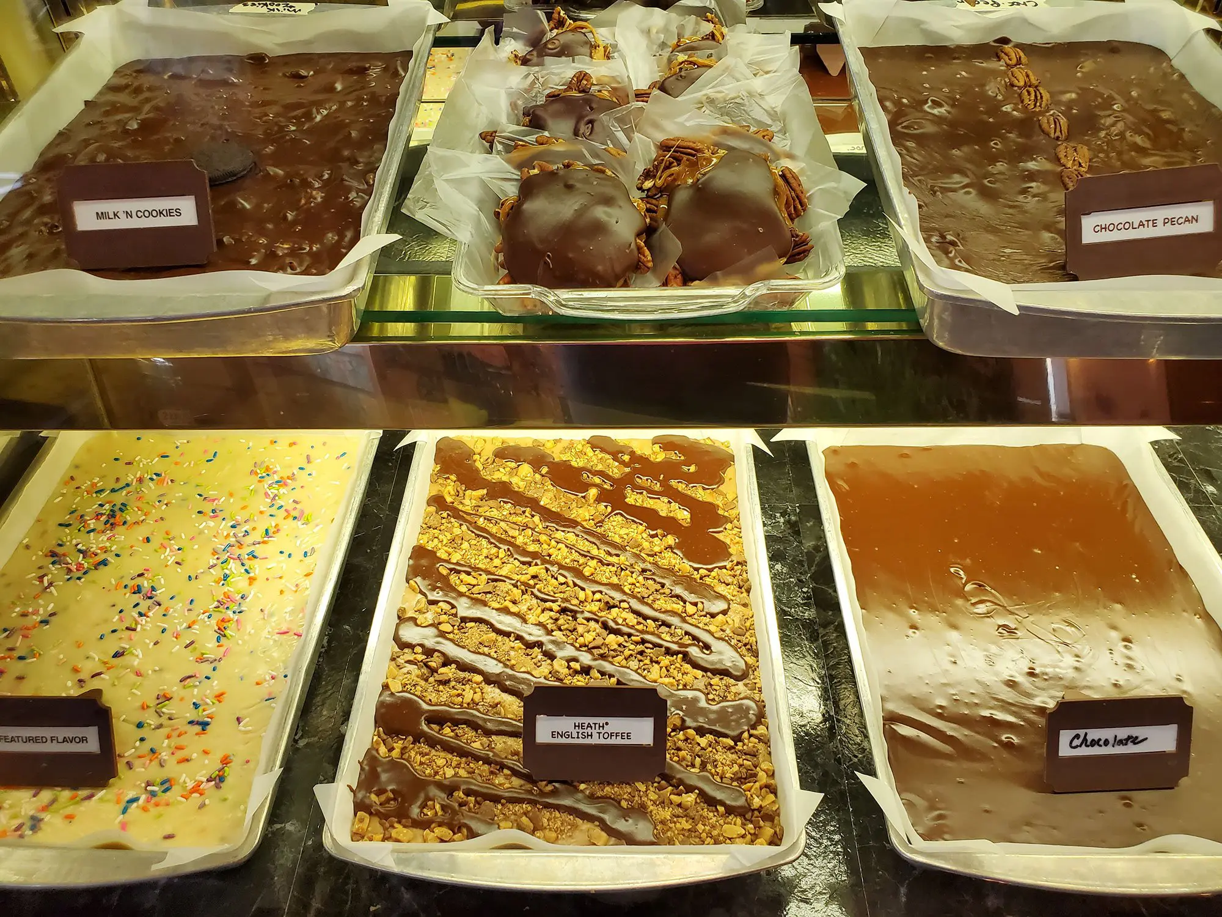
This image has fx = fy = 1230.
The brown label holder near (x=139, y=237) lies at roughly 73.6cm from the camera.
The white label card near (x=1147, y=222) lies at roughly 71.0cm from the camera.
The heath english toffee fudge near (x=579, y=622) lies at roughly 100.0cm from the camera.
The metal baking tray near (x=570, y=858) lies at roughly 84.0cm from the camera.
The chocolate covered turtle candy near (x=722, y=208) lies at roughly 78.4cm from the camera.
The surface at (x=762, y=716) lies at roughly 93.9cm from the camera.
